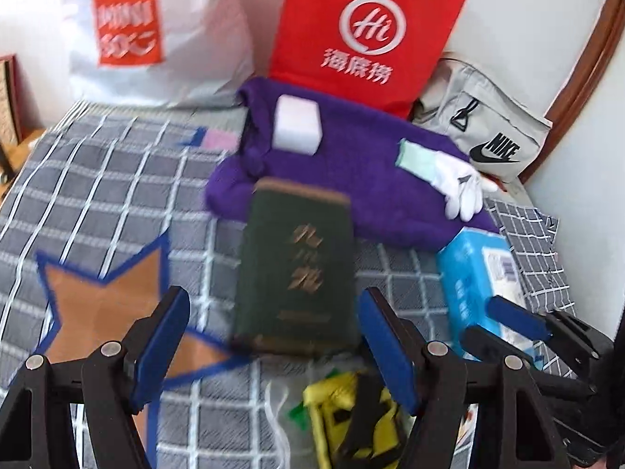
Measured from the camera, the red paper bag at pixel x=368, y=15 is 28 centimetres away.
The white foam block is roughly 6 centimetres across.
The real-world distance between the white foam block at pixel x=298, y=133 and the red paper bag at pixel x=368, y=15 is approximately 18 centimetres.
